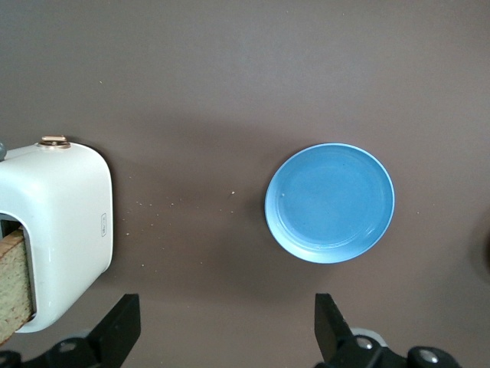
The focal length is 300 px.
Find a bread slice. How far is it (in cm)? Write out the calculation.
Pixel: (16, 300)
Endpoints: (16, 230), (16, 330)
Size in the image = 330 - 230 = 100 px
Real size ≈ 11.8 cm
Depth = focal length * real size / size in the image = 300 * 11.8 / 100 = 35.4 cm
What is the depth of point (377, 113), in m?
0.438
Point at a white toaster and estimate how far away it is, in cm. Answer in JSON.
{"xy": [55, 180], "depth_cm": 35.1}
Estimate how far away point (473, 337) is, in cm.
55.2
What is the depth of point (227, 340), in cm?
57.5
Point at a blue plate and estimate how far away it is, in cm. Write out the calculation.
Pixel: (331, 195)
Endpoints: (272, 232), (388, 174)
Size in the image = sqrt((388 - 272)^2 + (232 - 174)^2) = 130 px
Real size ≈ 19.6 cm
Depth = focal length * real size / size in the image = 300 * 19.6 / 130 = 45.2 cm
